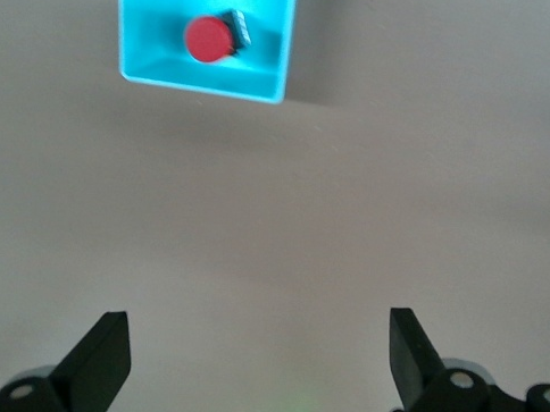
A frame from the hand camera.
The bin at (269,1) relative to the end effector axis, up/down, as seen from the wrist camera? Answer: 18.1 cm up
Ignoring left-right and up-down, how far ahead of the fingers along the gripper's pointing direction is the bin at (269,1)? Answer: Approximately 25.9 cm
